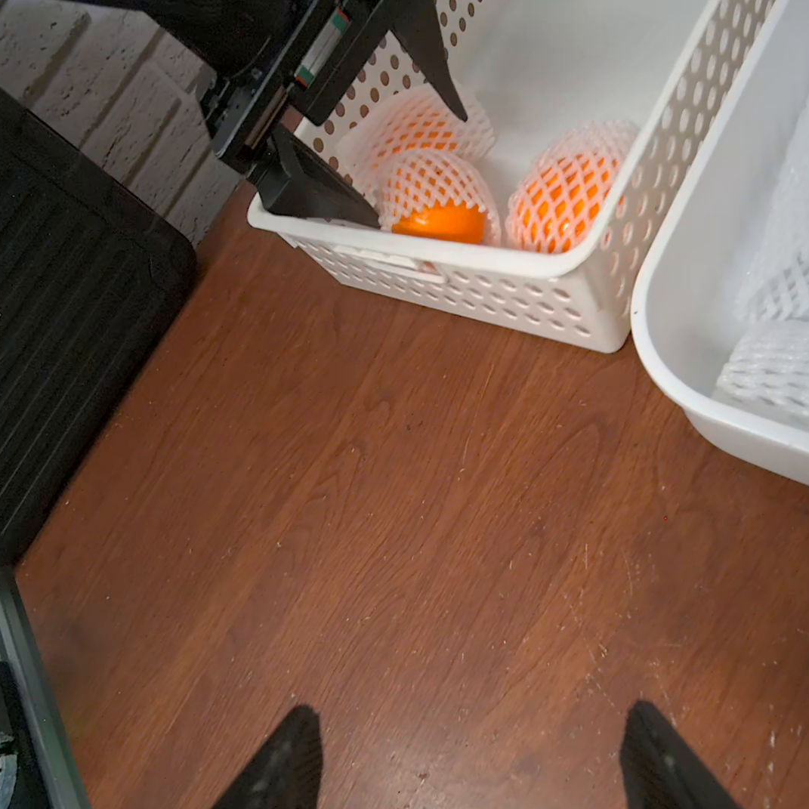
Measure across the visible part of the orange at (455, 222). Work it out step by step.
Physical size ≈ 4.3 cm
Endpoints: (408, 216), (485, 227)
Size in the image = √((485 - 408)² + (227 - 216)²) = 78 px
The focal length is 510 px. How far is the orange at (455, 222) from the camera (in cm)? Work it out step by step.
Distance from the camera = focal length × physical size / size in the image = 510 × 4.3 / 78 = 28.1 cm
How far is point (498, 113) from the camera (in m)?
0.366
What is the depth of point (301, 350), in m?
0.388
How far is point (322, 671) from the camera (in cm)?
27.6
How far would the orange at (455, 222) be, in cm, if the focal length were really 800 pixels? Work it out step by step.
Distance from the camera = focal length × physical size / size in the image = 800 × 4.3 / 78 = 44.1 cm
